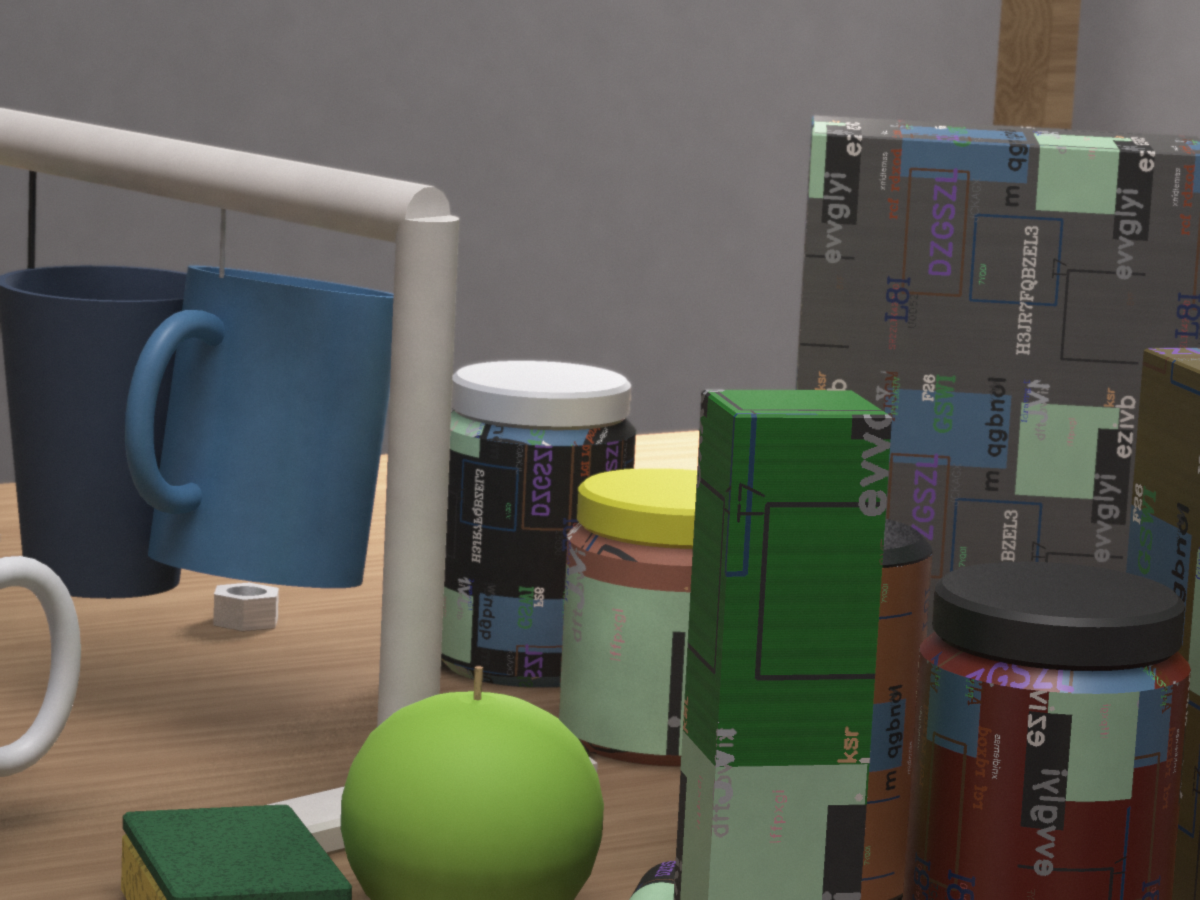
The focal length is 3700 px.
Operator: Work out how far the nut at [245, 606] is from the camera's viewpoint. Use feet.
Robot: 5.0 ft
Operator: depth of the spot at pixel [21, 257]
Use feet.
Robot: 16.6 ft
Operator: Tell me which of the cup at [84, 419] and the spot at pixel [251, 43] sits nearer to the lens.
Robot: the cup at [84, 419]
